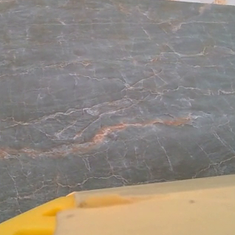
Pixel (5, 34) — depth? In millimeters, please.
324
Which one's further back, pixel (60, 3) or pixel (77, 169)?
pixel (60, 3)
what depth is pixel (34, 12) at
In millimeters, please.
370
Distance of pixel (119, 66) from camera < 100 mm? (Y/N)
N
